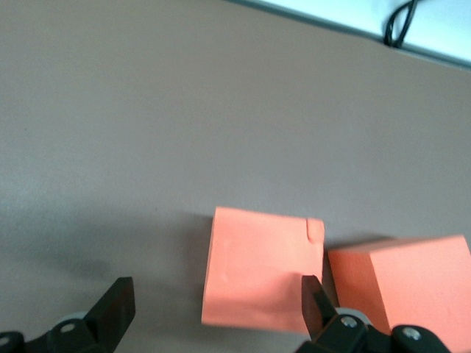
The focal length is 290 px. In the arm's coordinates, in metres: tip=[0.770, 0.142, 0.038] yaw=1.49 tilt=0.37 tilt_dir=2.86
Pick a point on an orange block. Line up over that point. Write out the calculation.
Orange block: at (262, 253)
Spot straight below the gripper: (218, 281)
Gap right in the picture ≈ 0.023 m
Gap up in the picture ≈ 0.016 m
Picture right, in the arm's axes = (cos(yaw), sin(yaw)) = (cos(1.49), sin(1.49)) = (0.081, 0.997)
Picture up, in the arm's axes = (-sin(yaw), cos(yaw)) = (-0.997, 0.081)
Move = gap right * picture right + gap up * picture up = 0.023 * (0.081, 0.997) + 0.016 * (-0.997, 0.081) = (-0.014, 0.024) m
Goal = tip + move = (0.770, 0.142) + (-0.014, 0.024) = (0.756, 0.166) m
Length of the move = sqrt((-0.014)^2 + 0.024^2) = 0.028 m
Lined up to begin with (within 0.02 m)? 0.028 >= 0.02, so no
